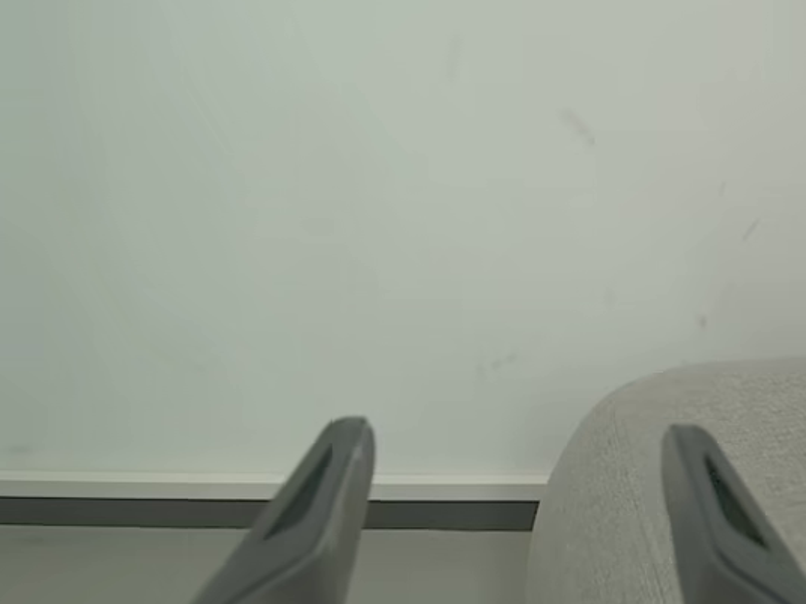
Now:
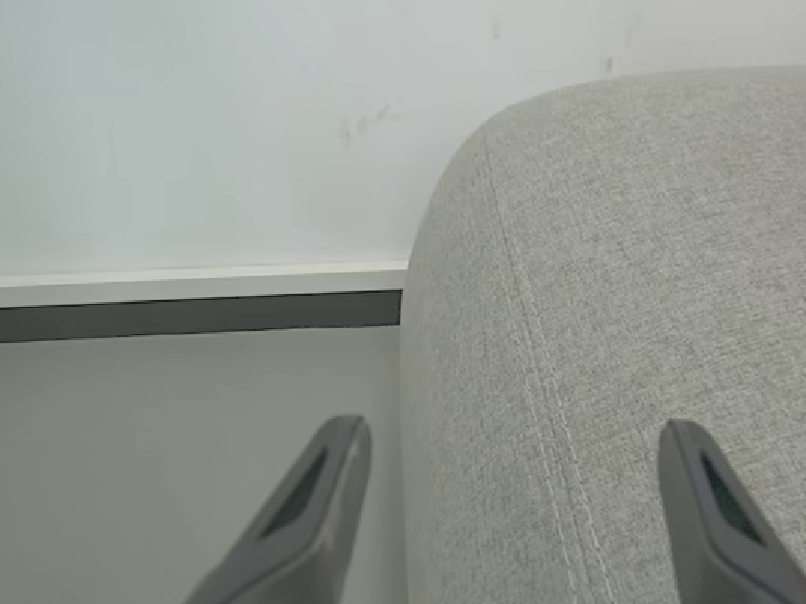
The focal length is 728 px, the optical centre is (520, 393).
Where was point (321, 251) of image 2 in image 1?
[450, 464]
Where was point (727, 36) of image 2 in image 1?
[805, 301]
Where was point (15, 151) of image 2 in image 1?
[221, 378]
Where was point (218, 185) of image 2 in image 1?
[375, 409]
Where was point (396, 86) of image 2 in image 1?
[527, 337]
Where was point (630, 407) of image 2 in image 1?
out of view
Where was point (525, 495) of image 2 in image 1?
out of view
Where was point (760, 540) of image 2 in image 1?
on the gripper
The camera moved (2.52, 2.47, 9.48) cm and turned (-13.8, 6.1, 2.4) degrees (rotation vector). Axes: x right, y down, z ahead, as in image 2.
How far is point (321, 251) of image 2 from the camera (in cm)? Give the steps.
Same point in image 1: (450, 464)
Lens distortion: small
Without the rotation = (450, 464) rotated by (13.8, -6.1, -2.4) degrees = (369, 292)
Shift in x = 369 − 321 = 48 px
Pixels from centre = 369 − 520 = -151 px
Depth = (focal length × move right − pixels from centre × move ahead) / shift = (728 × 2.52 − (-151) × 9.48) / 48 = (1834.56 − (-1431.48)) / 48 = 3266.04 / 48 = 68.0 cm
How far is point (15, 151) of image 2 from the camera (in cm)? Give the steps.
Same point in image 1: (221, 378)
Lens distortion: too large to triangulate
Estimated depth ≈ 56.9 cm
